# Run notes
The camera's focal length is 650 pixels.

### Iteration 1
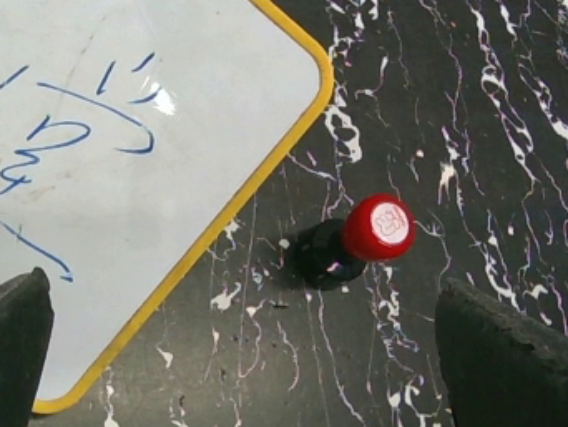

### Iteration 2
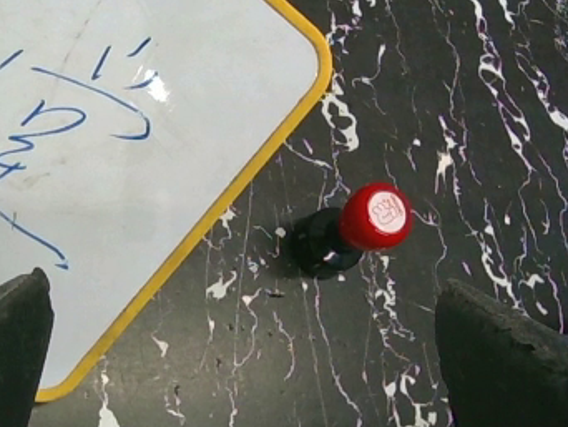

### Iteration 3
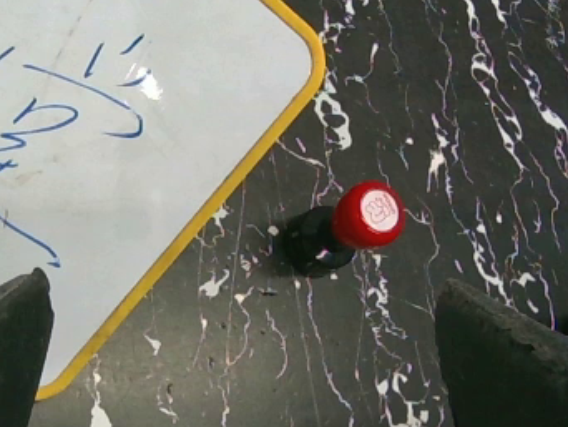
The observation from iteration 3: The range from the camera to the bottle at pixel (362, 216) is 0.341 m.
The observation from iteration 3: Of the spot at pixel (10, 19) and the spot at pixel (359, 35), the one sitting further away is the spot at pixel (359, 35).
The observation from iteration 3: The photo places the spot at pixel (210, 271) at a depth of 0.374 m.
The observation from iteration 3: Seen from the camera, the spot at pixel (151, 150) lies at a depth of 0.277 m.
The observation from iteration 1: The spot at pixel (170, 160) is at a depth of 0.281 m.
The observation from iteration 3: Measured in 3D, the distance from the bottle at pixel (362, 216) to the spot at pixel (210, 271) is 0.095 m.
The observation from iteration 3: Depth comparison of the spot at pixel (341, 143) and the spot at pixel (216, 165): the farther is the spot at pixel (341, 143).
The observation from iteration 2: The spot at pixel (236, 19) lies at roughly 0.273 m from the camera.
